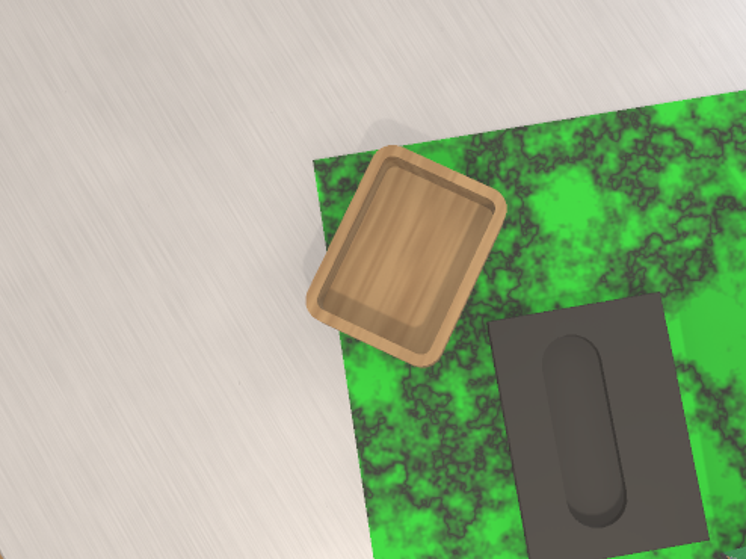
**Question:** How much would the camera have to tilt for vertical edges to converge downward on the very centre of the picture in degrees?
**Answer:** 9

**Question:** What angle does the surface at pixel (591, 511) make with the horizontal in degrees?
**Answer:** 0

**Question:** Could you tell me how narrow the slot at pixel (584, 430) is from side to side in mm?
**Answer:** 29

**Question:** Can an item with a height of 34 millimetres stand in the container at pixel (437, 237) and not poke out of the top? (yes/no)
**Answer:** No.

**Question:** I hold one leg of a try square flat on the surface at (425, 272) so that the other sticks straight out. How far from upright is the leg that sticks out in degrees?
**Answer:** 0

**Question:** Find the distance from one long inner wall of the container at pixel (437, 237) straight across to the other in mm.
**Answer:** 58

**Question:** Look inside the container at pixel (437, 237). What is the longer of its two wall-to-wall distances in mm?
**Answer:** 80

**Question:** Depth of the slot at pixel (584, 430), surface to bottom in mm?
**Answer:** 7

